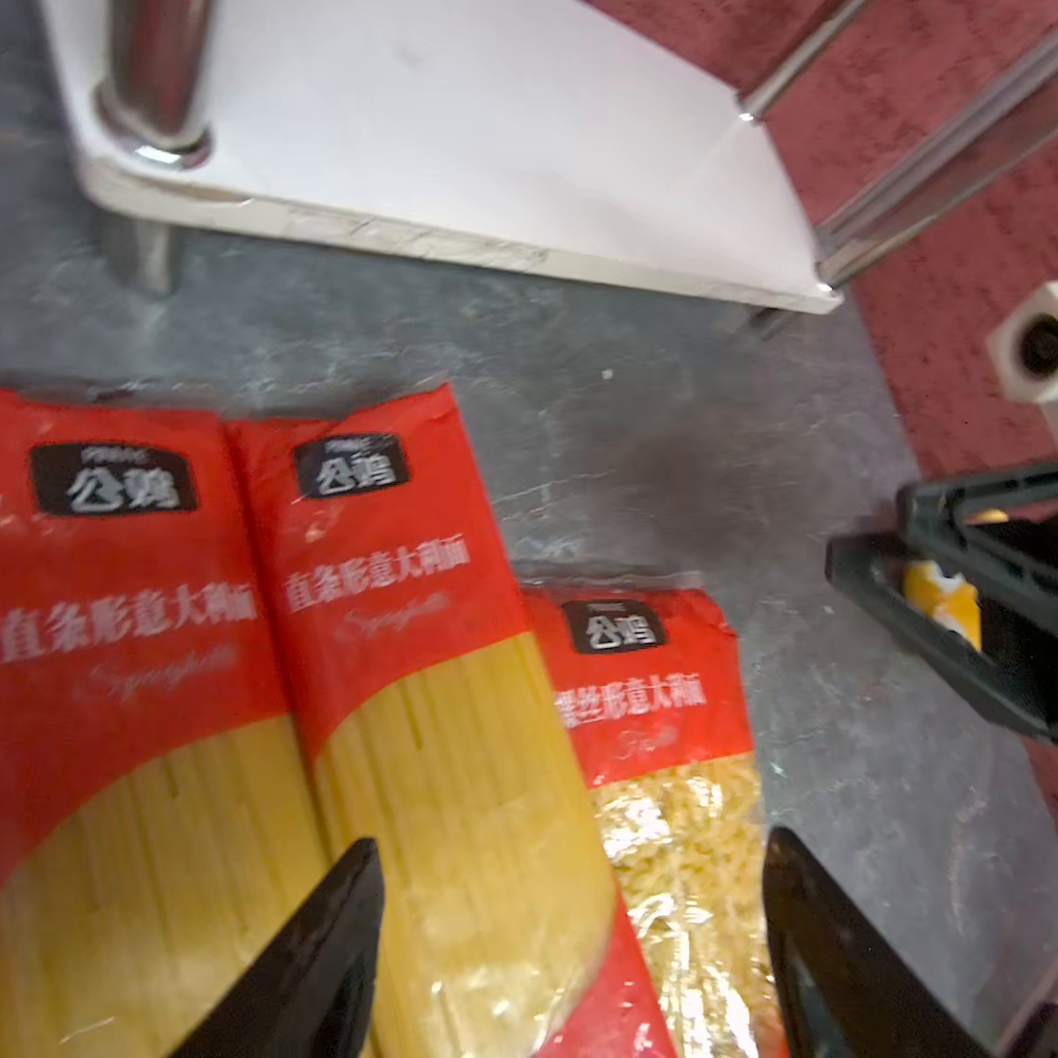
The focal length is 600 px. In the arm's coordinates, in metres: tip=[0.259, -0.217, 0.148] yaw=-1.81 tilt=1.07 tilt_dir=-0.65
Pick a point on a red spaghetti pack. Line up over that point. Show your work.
Red spaghetti pack: at (392, 641)
Going straight down, the gripper lands at: (314, 859)
Gap right in the picture ≈ 0.004 m
Gap up in the picture ≈ 0.062 m
Picture right, in the arm's axes = (cos(yaw), sin(yaw)) = (cos(-1.81), sin(-1.81)) = (-0.237, -0.972)
Picture up, in the arm's axes = (-sin(yaw), cos(yaw)) = (0.972, -0.237)
Move = gap right × picture right + gap up × picture up = 0.004 × (-0.237, -0.972) + 0.062 × (0.972, -0.237) = (0.059, -0.019) m
Target = tip + move = (0.259, -0.217) + (0.059, -0.019) = (0.318, -0.236) m
Length of the move = √(0.059² + (-0.019)²) = 0.062 m
Lined up before the move (within 0.02 m)? 0.062 ≥ 0.02, so no
